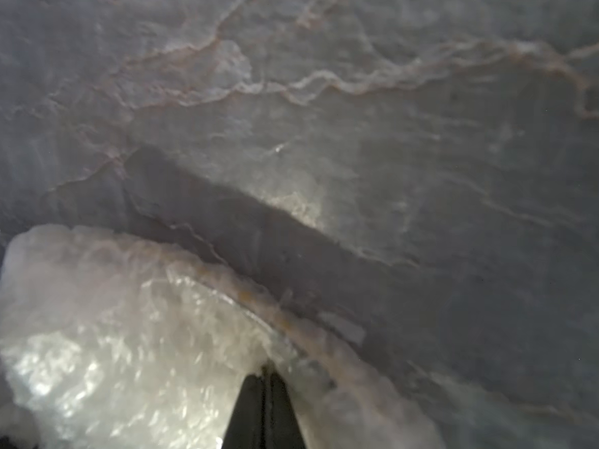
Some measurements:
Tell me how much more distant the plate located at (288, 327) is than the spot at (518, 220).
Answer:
20 mm behind.
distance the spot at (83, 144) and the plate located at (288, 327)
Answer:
About 77 mm apart.
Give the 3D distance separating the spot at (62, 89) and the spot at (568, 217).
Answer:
Looks like 123 mm.
